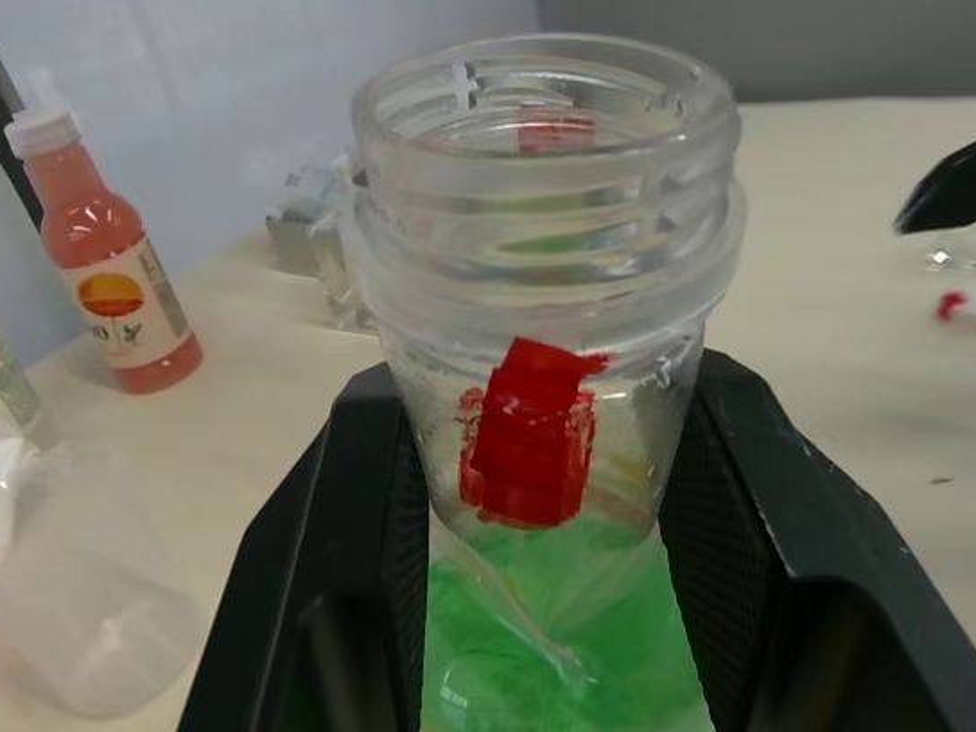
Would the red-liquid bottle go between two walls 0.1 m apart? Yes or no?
Yes

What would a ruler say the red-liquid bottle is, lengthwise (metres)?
Estimated 0.203 m.

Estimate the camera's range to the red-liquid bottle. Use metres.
The camera is 0.461 m from the red-liquid bottle.

